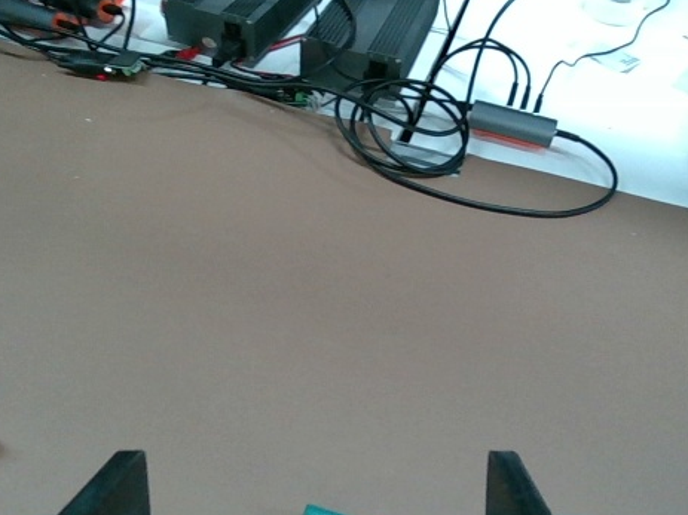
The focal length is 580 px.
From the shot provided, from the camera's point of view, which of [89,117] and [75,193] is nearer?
[75,193]

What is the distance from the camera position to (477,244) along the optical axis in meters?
0.527

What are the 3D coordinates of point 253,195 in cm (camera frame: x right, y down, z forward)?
(-8.5, -5.9, 55.2)

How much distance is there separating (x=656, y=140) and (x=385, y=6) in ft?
1.195

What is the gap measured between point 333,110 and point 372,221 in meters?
0.185

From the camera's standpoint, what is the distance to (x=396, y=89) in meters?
0.650

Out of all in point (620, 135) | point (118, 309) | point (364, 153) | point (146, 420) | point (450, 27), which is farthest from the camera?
point (450, 27)

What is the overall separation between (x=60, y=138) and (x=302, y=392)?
14.86 inches

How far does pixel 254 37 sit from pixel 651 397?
1.837 ft

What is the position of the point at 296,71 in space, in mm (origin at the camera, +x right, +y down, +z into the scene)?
(-58, -228, 717)

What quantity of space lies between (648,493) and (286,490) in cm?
24.6

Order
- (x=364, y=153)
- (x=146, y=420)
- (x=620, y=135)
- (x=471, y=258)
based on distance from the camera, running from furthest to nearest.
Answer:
(x=620, y=135), (x=364, y=153), (x=471, y=258), (x=146, y=420)

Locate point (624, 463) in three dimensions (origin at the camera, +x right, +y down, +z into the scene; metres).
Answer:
(0.198, 0.145, 0.392)

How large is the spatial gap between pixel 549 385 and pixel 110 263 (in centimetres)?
36.8

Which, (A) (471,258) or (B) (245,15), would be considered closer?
(A) (471,258)

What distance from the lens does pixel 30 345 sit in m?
0.431

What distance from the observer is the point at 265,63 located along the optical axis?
2.364 ft

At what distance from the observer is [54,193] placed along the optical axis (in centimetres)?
53.8

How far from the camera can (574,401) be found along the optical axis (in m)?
0.423

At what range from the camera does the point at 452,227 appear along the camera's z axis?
53.8cm

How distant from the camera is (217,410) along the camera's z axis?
15.89 inches

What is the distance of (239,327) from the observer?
1.483 feet

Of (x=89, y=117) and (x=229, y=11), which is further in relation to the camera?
(x=229, y=11)
